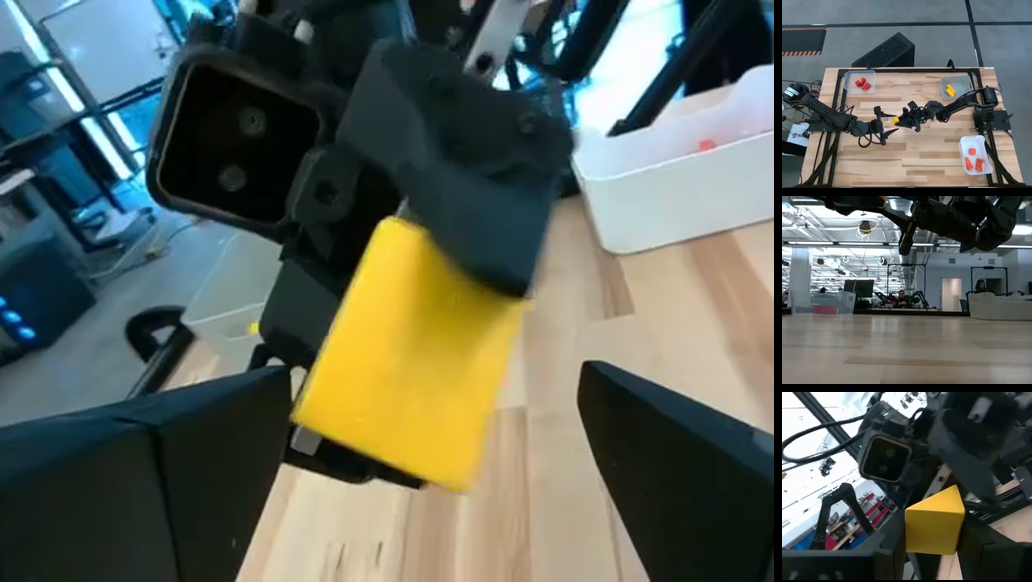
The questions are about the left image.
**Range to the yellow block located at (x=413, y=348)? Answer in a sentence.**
In this image, the depth of the yellow block located at (x=413, y=348) is roughly 10.4 centimetres.

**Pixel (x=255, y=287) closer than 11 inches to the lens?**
no

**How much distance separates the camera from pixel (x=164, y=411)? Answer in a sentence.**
The distance between the lens and pixel (x=164, y=411) is 6.9 centimetres.

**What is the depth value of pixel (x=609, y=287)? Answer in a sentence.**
The camera is separated from pixel (x=609, y=287) by 45.1 centimetres.

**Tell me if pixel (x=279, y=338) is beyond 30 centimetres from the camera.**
no

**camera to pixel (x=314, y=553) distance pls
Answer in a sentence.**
Looking through the camera, pixel (x=314, y=553) is about 34.6 centimetres away.

